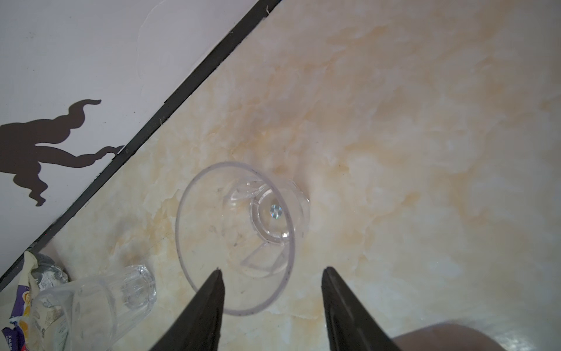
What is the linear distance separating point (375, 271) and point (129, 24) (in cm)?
32.9

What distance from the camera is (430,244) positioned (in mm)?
150

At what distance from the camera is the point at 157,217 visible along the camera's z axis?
26.8cm

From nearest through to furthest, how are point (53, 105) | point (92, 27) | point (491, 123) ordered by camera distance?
point (491, 123), point (92, 27), point (53, 105)

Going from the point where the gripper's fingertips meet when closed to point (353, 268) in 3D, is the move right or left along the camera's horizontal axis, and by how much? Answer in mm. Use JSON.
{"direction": "right", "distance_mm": 71}

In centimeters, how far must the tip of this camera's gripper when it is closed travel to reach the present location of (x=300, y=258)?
10.3

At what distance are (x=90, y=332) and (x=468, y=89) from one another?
39.1cm

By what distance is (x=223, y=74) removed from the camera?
0.770 feet

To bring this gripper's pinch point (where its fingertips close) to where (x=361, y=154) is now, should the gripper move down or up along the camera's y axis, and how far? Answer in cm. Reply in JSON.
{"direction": "up", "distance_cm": 6.0}

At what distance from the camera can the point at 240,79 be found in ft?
0.736

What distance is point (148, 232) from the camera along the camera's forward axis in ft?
0.894

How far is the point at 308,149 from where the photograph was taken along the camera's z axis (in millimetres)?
190

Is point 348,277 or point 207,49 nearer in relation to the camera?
point 348,277

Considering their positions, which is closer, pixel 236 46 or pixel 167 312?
pixel 236 46

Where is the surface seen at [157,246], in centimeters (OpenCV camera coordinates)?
(-15.6, 10.1, 26.6)

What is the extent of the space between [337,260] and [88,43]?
32.1 centimetres

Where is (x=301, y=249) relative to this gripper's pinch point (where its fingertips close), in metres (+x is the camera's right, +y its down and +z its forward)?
(0.029, 0.024, 0.094)

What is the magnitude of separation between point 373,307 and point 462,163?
4.97 inches

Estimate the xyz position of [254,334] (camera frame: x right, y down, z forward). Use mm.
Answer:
(-19, 163, 204)

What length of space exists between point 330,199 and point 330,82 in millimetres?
102

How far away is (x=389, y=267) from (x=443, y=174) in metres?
0.080

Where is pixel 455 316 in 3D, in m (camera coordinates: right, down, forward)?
(0.133, 0.102, 0.143)

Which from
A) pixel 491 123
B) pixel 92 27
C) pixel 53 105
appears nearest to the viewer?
pixel 491 123

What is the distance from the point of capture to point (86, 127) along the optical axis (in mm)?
277

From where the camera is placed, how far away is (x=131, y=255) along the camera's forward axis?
0.284 metres

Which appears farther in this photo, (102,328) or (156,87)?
(156,87)

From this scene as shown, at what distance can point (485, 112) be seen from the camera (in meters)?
0.142
